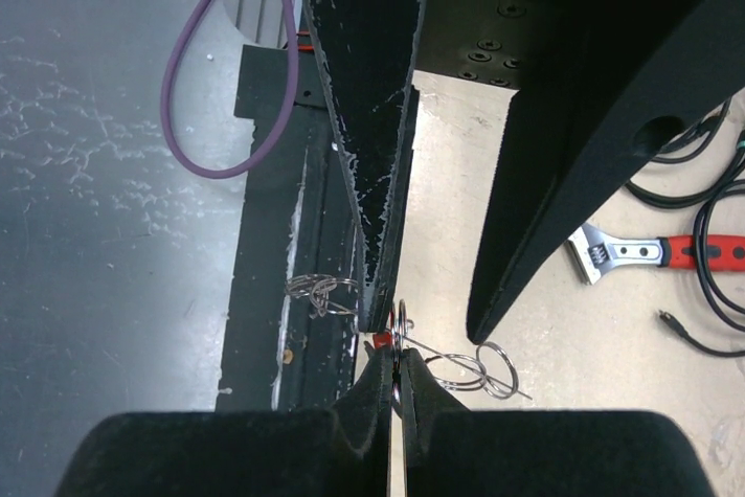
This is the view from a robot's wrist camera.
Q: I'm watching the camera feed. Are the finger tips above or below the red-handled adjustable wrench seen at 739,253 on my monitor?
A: below
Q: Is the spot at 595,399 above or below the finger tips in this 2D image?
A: below
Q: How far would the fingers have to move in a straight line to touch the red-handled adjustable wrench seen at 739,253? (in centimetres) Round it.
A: 44 cm
